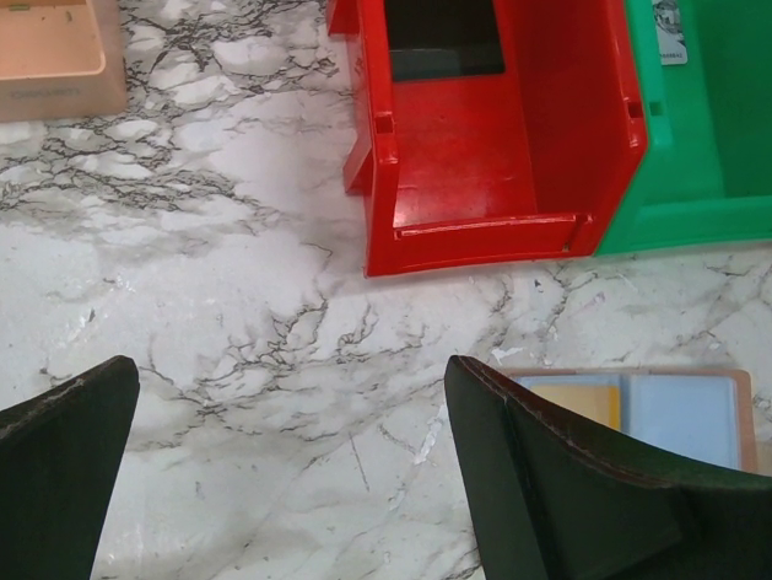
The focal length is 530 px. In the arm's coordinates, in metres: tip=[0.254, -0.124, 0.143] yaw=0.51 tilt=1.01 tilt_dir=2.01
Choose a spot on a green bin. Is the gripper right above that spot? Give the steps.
Green bin: pixel (735, 177)
Spot straight below the gripper: (276, 370)
Offset right in the image ≈ 0.266 m
Offset up in the image ≈ 0.110 m
Image right, in the arm's axes = (cos(yaw), sin(yaw)) = (cos(0.51), sin(0.51)) = (0.873, 0.488)
Image up, in the arm's axes = (-sin(yaw), cos(yaw)) = (-0.488, 0.873)
Move = offset right × image right + offset up × image up = 0.266 × (0.873, 0.488) + 0.110 × (-0.488, 0.873) = (0.179, 0.226) m
Goal = tip + move = (0.254, -0.124) + (0.179, 0.226) = (0.433, 0.102) m
Distance to move = √(0.179² + 0.226²) = 0.288 m
Lined up (within 0.02 m)? 0.288 ≥ 0.02, so no
